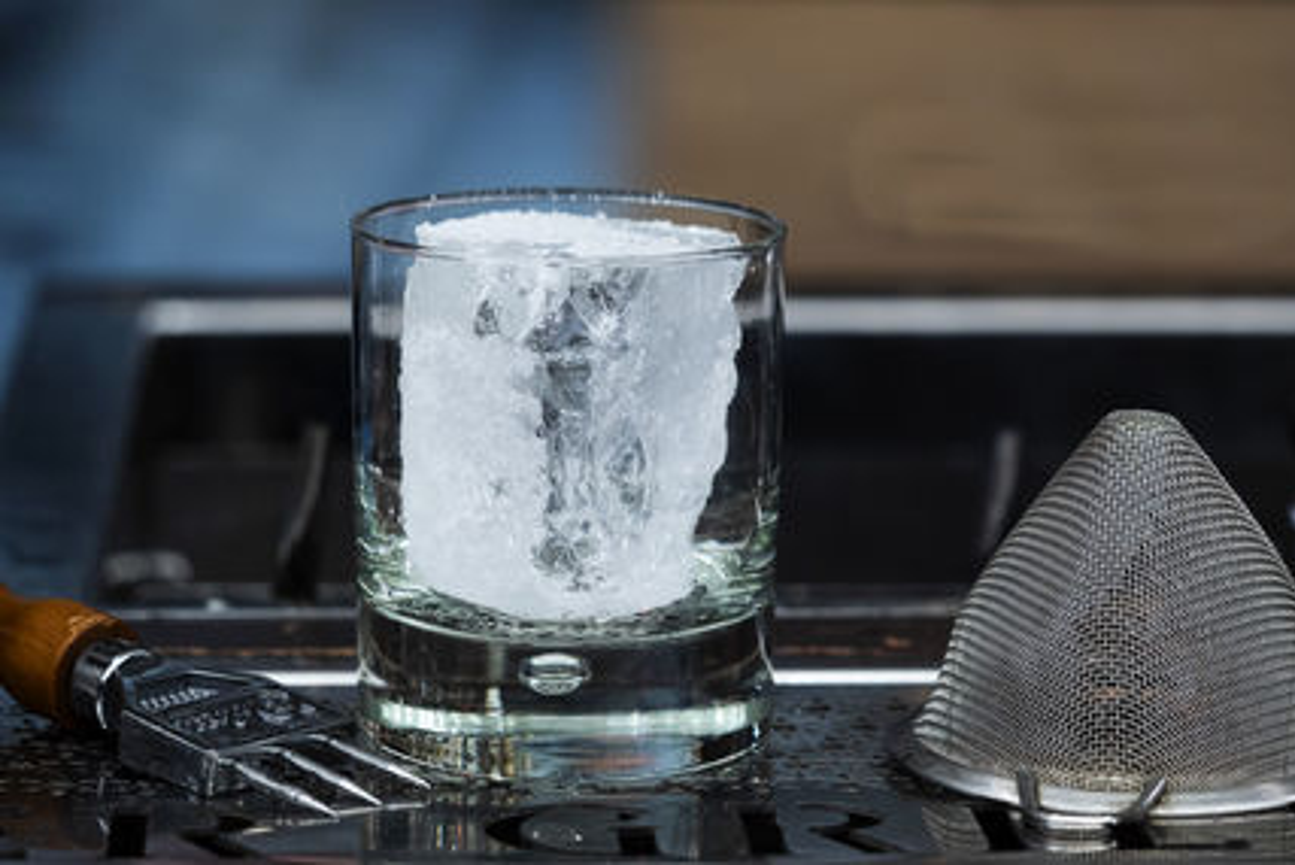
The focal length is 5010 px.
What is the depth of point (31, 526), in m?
1.165
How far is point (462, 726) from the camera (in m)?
0.917
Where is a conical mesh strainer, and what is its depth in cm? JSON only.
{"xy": [1135, 651], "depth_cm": 91.1}
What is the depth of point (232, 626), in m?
1.039
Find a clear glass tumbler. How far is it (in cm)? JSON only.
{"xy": [565, 478], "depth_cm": 90.1}
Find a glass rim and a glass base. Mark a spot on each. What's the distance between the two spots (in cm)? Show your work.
Glass rim: pixel (568, 195), depth ≈ 97.1 cm
Glass base: pixel (562, 699), depth ≈ 91.0 cm
Difference in the image plane ≈ 9.4 cm
Depth difference = 97.1 - 91.0 = 6.1 cm
Straight-line distance = √(difference in the image plane² + depth difference²) = √(9.4² + 6.1²) = 11.2 cm
